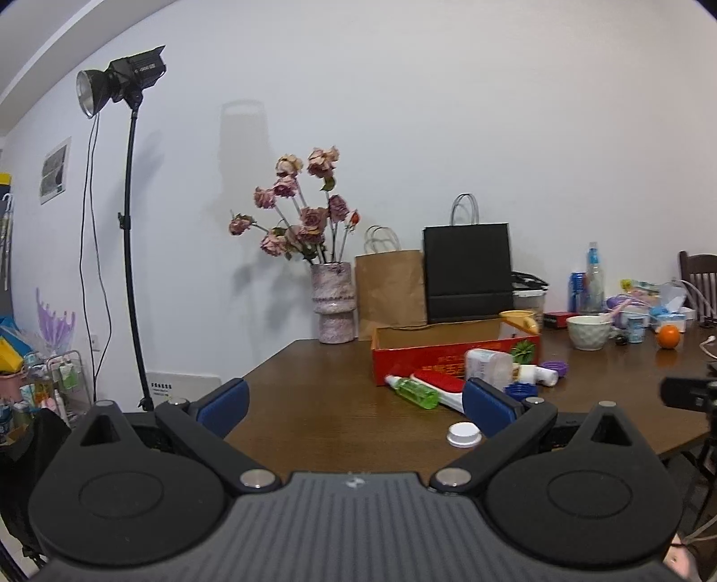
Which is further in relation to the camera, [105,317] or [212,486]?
[105,317]

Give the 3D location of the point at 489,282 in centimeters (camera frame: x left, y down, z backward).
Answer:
(-38.1, -4.5, -91.2)

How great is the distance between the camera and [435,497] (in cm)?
5.3

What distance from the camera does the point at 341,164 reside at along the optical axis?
1.057 metres

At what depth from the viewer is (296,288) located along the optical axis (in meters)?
1.123

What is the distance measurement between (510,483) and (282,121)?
126.0 centimetres

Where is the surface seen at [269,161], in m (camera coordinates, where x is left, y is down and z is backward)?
(0.311, -0.487, -1.094)

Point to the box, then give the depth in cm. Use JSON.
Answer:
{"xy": [416, 358], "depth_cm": 59.6}

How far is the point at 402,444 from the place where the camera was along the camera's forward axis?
390mm

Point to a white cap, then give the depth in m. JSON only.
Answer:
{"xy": [464, 434], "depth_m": 0.369}

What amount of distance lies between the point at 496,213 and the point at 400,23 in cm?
83.7

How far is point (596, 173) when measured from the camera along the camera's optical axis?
2.991ft

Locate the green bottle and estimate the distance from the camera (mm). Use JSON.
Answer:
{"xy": [414, 391], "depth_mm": 508}

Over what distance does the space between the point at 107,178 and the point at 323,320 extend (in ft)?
4.285

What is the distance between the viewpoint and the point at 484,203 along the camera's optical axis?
0.998 meters

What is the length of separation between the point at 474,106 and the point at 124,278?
1578mm

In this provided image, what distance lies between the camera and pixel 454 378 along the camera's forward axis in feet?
1.717

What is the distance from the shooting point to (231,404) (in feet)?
0.384

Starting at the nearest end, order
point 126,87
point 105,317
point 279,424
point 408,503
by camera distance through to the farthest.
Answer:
point 408,503, point 279,424, point 126,87, point 105,317
